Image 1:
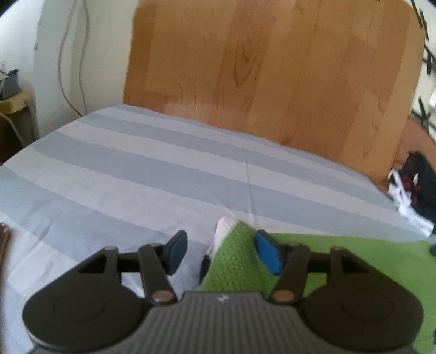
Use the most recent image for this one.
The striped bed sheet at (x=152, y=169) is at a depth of 28.4cm.
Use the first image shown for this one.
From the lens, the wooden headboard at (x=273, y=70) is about 42.6cm away.
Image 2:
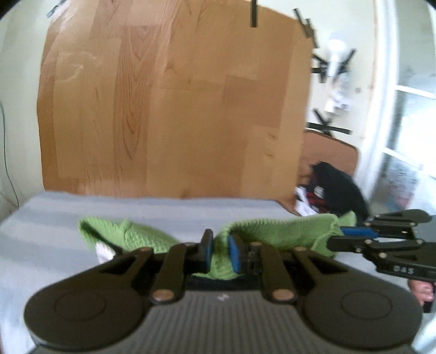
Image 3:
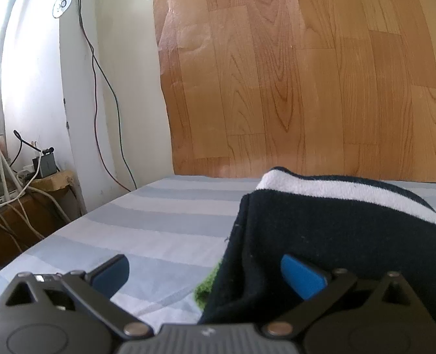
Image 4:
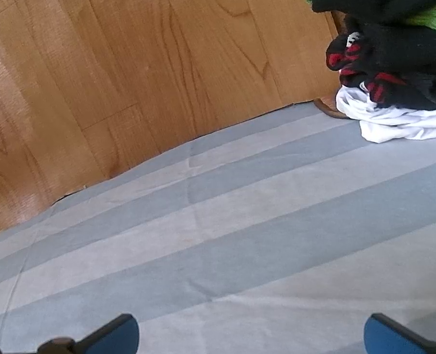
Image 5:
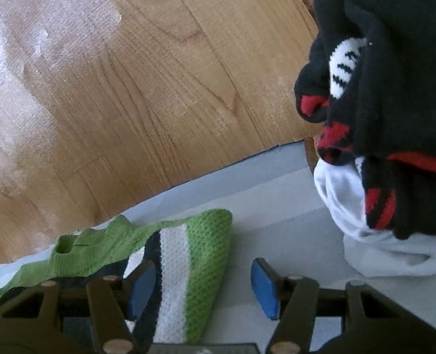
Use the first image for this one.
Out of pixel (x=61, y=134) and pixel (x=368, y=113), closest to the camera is pixel (x=61, y=134).
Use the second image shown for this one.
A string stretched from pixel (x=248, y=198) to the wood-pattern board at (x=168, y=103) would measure 36.7cm.
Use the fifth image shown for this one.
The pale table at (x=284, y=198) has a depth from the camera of 23.8cm.
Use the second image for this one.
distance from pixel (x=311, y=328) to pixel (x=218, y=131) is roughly 53.2cm
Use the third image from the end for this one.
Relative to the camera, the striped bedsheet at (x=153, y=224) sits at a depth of 34.1cm.
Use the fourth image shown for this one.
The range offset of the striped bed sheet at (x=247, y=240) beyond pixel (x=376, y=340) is 15.1cm.
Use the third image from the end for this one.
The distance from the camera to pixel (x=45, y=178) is 52.3cm.
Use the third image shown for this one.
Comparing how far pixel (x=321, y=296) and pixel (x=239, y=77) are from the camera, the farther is pixel (x=239, y=77).
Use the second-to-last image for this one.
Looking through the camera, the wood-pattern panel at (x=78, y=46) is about 40.8cm away.
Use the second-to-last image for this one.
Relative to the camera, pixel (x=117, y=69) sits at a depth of 42.8cm.
